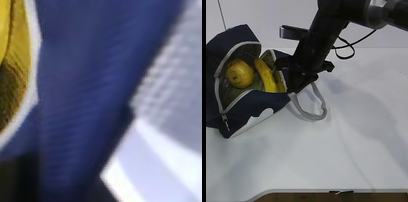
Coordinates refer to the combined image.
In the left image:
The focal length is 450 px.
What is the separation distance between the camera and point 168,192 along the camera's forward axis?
8.19 inches

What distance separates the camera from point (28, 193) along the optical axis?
10.3cm

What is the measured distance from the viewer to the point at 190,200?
207mm

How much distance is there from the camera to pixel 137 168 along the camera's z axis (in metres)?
0.208

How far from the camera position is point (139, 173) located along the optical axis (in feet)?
0.684

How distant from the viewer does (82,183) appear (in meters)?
0.099

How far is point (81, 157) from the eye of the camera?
9.9 cm

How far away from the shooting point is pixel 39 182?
3.95 inches

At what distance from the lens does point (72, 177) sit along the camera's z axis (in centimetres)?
10.3
